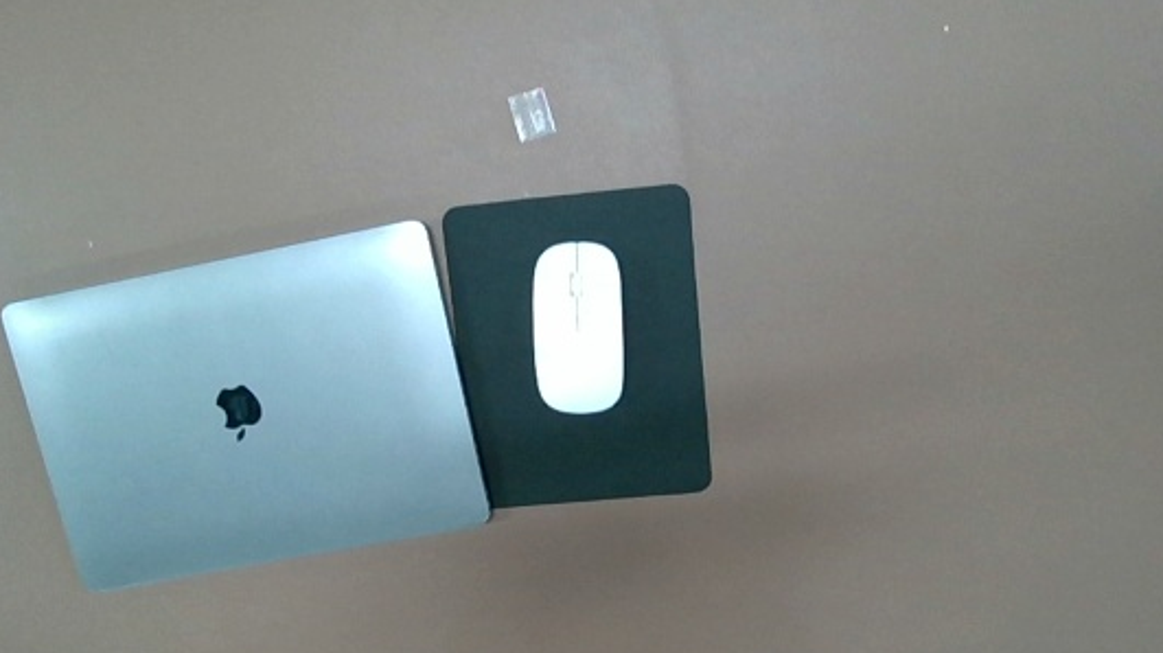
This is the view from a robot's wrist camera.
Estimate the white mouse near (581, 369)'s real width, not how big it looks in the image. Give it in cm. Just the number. 5.8
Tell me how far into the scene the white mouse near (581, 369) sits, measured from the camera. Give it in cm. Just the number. 56.4
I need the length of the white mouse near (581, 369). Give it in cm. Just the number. 11.3
